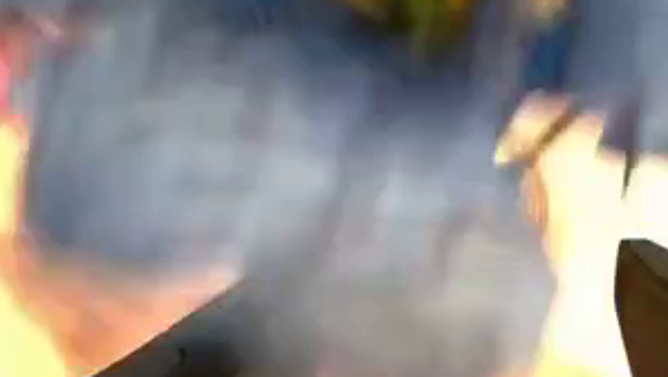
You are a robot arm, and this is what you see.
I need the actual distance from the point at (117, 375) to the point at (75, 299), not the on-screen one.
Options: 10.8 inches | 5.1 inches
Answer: 10.8 inches
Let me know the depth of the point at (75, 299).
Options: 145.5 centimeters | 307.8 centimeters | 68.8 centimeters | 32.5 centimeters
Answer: 32.5 centimeters
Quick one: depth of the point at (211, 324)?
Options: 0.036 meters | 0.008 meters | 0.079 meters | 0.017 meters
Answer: 0.079 meters
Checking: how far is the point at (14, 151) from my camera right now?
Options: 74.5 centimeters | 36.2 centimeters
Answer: 36.2 centimeters
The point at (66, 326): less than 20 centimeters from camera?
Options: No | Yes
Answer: No
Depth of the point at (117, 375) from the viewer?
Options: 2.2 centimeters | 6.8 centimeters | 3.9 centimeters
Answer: 6.8 centimeters
